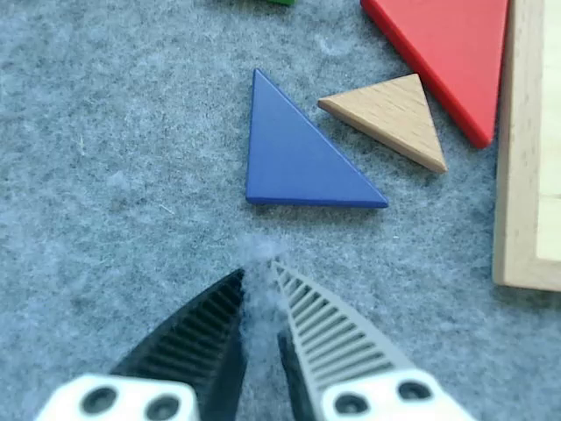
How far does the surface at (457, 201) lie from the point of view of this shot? 131 millimetres
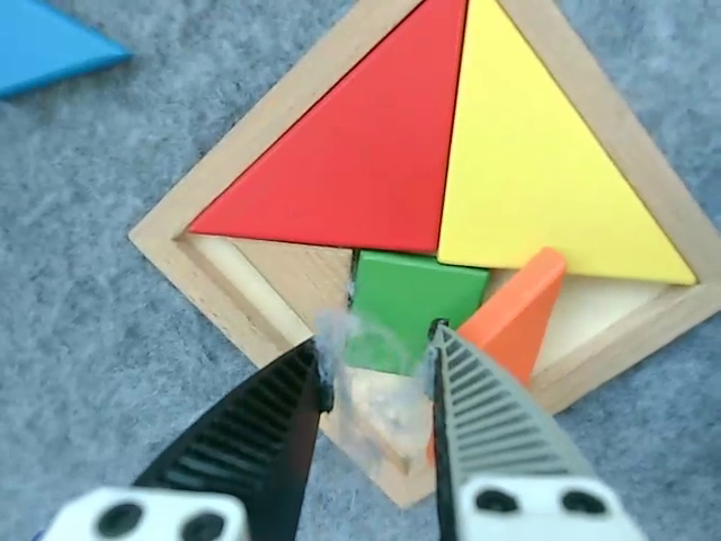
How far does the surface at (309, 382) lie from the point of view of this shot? 114 millimetres
